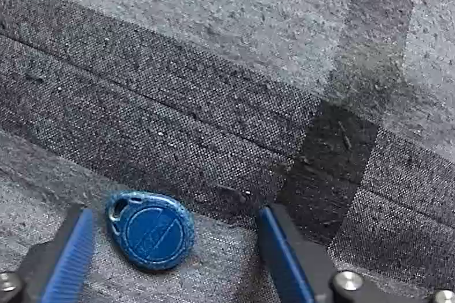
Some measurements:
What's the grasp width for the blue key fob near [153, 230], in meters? ~0.030 meters.
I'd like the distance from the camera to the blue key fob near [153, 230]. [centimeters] ~11.8 centimeters.
